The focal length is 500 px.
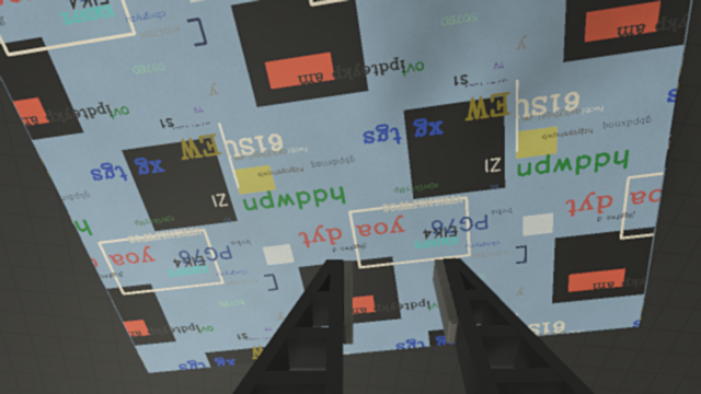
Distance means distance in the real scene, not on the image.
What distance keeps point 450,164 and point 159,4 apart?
86 mm

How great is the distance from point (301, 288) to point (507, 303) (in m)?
0.07

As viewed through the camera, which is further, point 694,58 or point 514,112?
point 694,58

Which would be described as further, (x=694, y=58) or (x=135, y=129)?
(x=694, y=58)

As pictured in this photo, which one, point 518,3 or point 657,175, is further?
point 657,175

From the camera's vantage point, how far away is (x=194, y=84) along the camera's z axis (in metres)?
0.13

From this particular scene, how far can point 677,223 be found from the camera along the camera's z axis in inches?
7.63

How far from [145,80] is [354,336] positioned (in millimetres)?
105

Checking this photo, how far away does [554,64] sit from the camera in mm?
126

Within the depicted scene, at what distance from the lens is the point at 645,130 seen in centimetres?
13.4

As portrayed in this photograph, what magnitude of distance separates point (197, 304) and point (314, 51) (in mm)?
94

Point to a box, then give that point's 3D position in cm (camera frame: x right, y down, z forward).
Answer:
(351, 157), at (0.0, -1.1, 14.0)

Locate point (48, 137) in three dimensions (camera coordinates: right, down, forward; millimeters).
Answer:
(-84, -17, 139)

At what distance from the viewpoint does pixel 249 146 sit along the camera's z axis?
0.455 feet

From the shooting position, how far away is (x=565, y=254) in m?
0.15

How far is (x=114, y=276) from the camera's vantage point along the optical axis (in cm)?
16.2

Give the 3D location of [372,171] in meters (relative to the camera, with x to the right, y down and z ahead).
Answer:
(0.006, -0.007, 0.142)

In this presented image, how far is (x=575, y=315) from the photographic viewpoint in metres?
0.17
